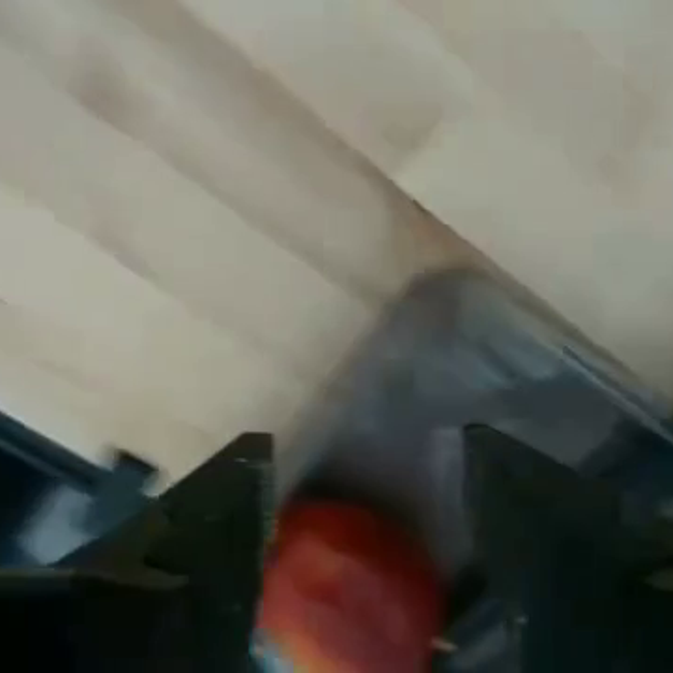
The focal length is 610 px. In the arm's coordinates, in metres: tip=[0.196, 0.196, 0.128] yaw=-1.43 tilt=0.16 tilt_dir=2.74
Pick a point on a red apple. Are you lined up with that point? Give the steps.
Red apple: pixel (352, 580)
Where the gripper would land: (377, 212)
Gap right in the image ≈ -0.003 m
Gap up in the image ≈ -0.136 m
Image right, in the arm's axes = (cos(yaw), sin(yaw)) = (cos(-1.43), sin(-1.43)) = (0.140, -0.990)
Image up, in the arm's axes = (-sin(yaw), cos(yaw)) = (0.990, 0.140)
Move = gap right × image right + gap up × image up = -0.003 × (0.140, -0.990) + (-0.136) × (0.990, 0.140) = (-0.135, -0.016) m
Target = tip + move = (0.196, 0.196) + (-0.135, -0.016) = (0.061, 0.180) m
Distance to move = √((-0.135)² + (-0.016)²) = 0.136 m
Lined up (within 0.02 m)? 0.136 ≥ 0.02, so no
